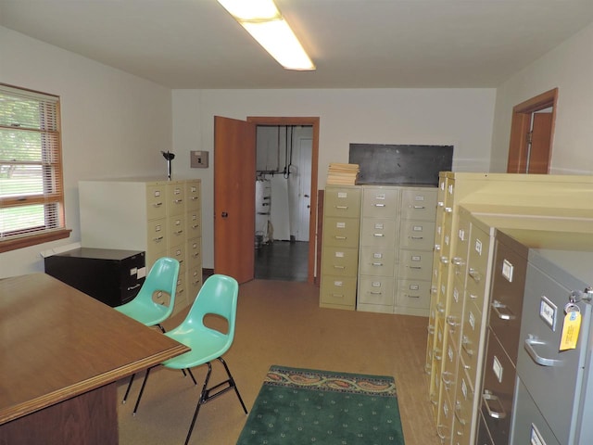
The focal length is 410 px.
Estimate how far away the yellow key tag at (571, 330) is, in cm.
89.1
